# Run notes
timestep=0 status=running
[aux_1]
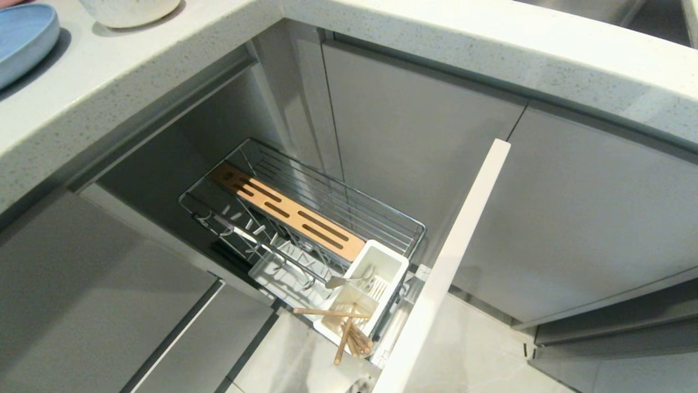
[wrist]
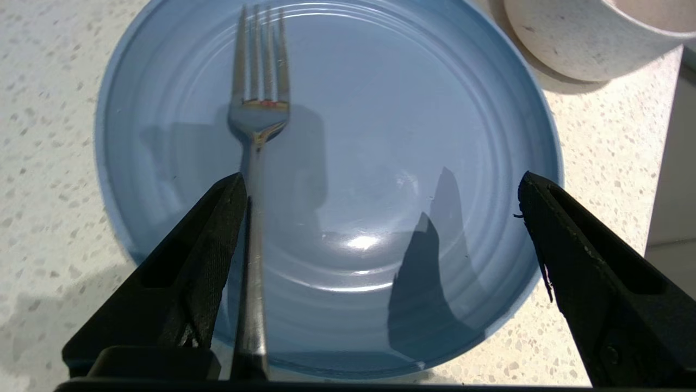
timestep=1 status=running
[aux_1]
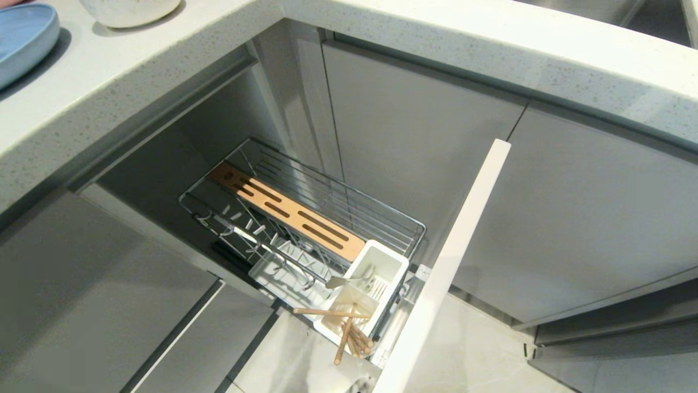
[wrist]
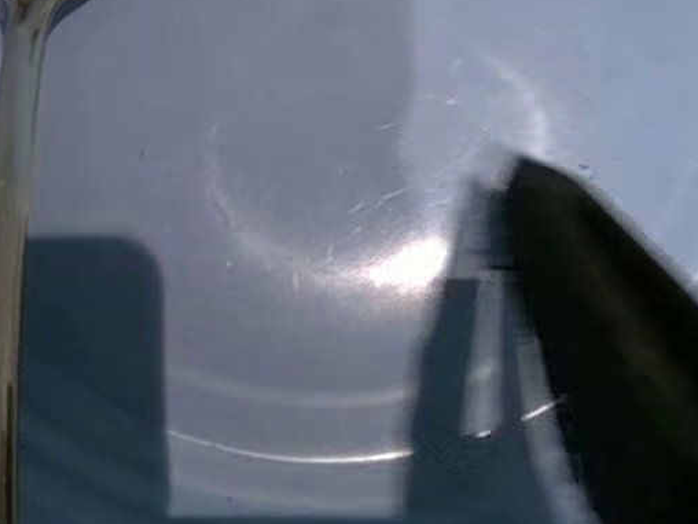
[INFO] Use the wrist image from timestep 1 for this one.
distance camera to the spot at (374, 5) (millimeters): 140
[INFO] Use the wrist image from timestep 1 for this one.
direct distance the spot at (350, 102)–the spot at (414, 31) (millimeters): 15
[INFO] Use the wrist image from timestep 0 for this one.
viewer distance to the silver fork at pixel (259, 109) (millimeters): 158
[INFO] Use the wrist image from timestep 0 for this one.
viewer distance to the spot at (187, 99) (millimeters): 149
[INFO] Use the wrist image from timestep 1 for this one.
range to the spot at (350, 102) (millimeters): 138
